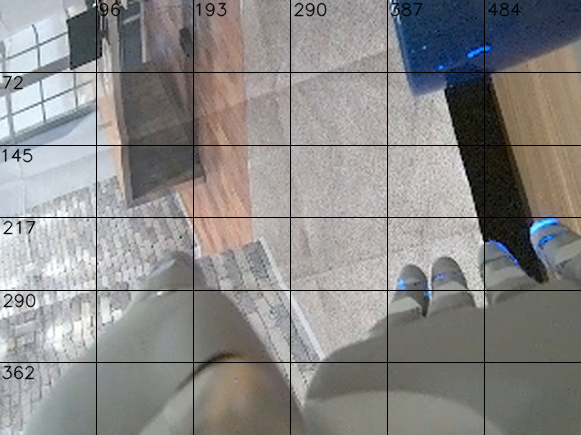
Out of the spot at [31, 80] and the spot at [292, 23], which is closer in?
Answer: The spot at [292, 23].
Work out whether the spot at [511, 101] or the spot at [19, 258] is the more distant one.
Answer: The spot at [19, 258].
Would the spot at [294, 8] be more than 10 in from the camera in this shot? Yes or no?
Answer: Yes.
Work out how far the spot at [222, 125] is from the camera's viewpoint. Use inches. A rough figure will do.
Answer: 22 in.
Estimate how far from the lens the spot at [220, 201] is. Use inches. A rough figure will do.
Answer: 21 in.
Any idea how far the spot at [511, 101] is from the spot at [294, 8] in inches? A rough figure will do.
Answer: 11 in.
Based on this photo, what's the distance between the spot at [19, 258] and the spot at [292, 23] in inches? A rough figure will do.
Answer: 19 in.
